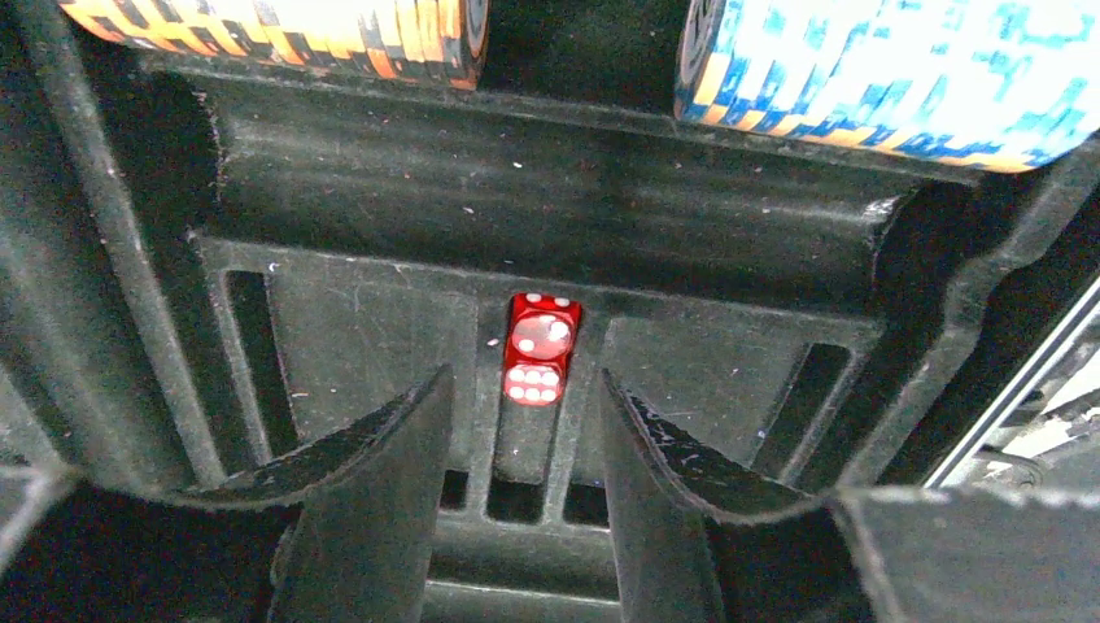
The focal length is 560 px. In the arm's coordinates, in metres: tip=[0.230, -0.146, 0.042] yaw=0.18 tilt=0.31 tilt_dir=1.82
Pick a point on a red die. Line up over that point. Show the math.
Red die: pixel (544, 323)
Spot straight below the gripper: (527, 359)
Gap right in the picture: about 0.004 m
Gap up in the picture: about 0.011 m
Picture right, in the arm's axes = (cos(yaw), sin(yaw)) = (cos(0.18), sin(0.18)) = (0.984, 0.179)
Picture up, in the arm's axes = (-sin(yaw), cos(yaw)) = (-0.179, 0.984)
Move = gap right * picture right + gap up * picture up = 0.004 * (0.984, 0.179) + 0.011 * (-0.179, 0.984) = (0.002, 0.012) m
Target = tip + move = (0.230, -0.146) + (0.002, 0.012) = (0.232, -0.134) m
Distance to move = sqrt(0.002^2 + 0.012^2) = 0.012 m
Lined up to begin with (within 0.02 m)? 0.012 < 0.02, so yes
